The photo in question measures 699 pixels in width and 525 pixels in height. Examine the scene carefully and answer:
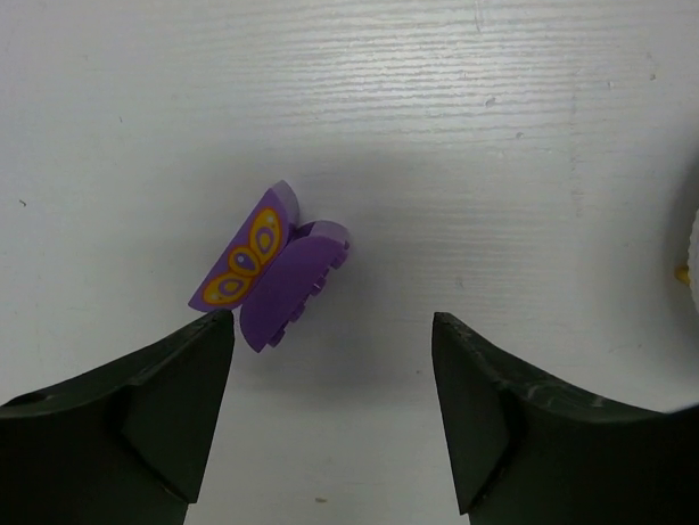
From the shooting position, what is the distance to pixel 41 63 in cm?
19.8

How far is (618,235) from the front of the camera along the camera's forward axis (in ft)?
0.683

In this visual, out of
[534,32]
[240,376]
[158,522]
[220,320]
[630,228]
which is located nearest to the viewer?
[158,522]

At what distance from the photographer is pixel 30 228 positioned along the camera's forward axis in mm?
220

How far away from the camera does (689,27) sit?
0.602 feet

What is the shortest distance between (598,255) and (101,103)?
0.241 meters

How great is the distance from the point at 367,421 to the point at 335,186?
5.05 inches

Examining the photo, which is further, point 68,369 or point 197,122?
point 68,369

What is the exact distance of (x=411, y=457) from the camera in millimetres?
248

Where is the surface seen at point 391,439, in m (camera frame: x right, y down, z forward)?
(0.023, 0.098, 0.245)

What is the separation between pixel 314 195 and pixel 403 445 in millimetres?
146

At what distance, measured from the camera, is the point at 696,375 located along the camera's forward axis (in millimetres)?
227

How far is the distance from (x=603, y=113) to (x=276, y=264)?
0.156 metres

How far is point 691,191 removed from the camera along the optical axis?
20.1 centimetres

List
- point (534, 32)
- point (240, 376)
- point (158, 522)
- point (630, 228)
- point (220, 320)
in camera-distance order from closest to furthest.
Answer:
point (158, 522), point (220, 320), point (534, 32), point (630, 228), point (240, 376)

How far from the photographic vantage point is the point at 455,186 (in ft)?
0.673

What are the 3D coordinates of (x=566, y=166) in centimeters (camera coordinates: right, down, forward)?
(9.7, -4.3, 20.1)

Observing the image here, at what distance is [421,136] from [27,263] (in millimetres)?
207

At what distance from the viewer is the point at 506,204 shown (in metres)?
0.207

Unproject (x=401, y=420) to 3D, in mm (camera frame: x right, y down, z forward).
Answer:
(28, 86, 241)

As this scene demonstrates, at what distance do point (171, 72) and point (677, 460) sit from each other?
216 millimetres

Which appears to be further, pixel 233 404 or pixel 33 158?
pixel 233 404

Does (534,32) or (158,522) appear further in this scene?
(534,32)
